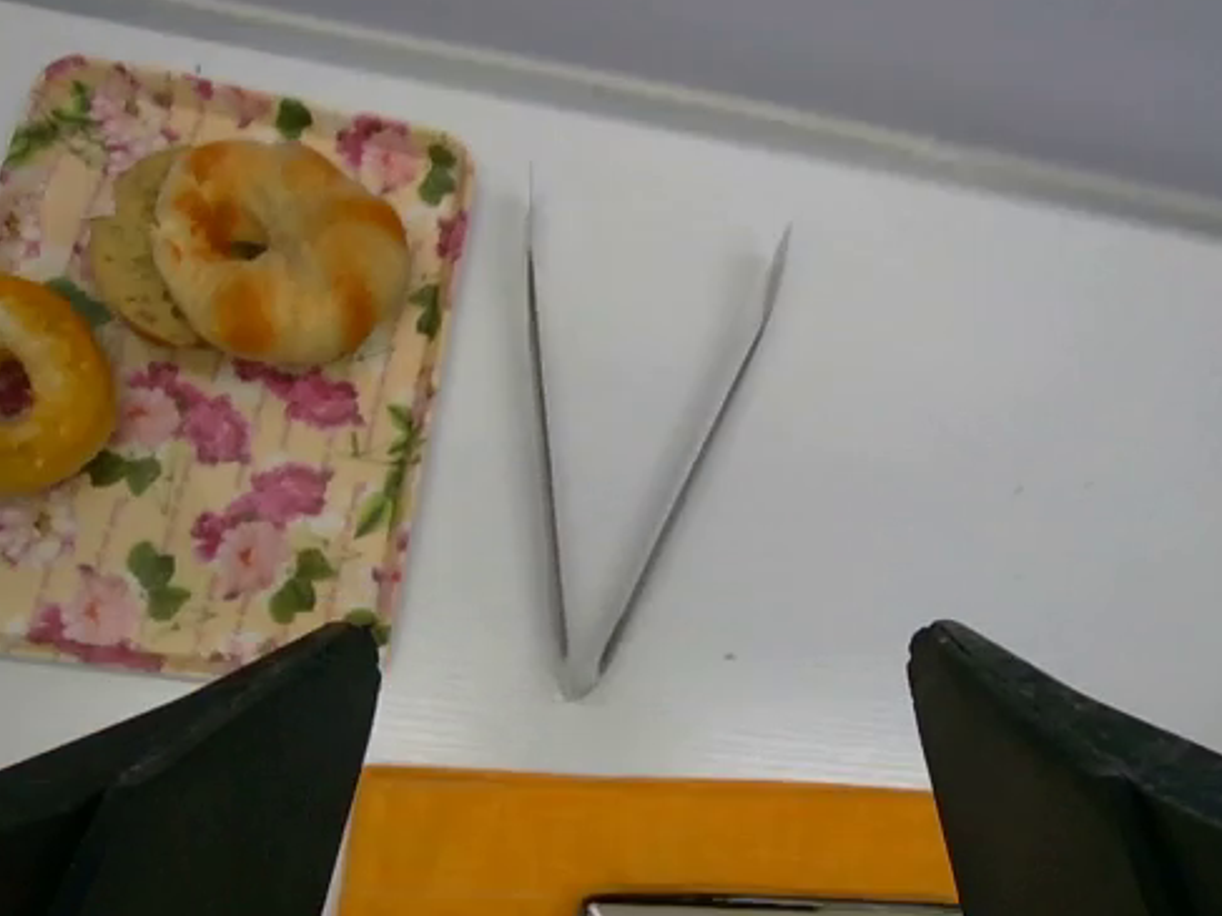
The range from the camera to the swirled bun at (279,257) is 42.9 centimetres.
A gripper closing on the swirled bun at (279,257) needs an opening of about 10.7 centimetres.
In the real scene, the swirled bun at (279,257) and the floral tray at (239,520) are separated by 11.8 centimetres, point to point.
The floral tray at (239,520) sits 44.2 centimetres from the camera.
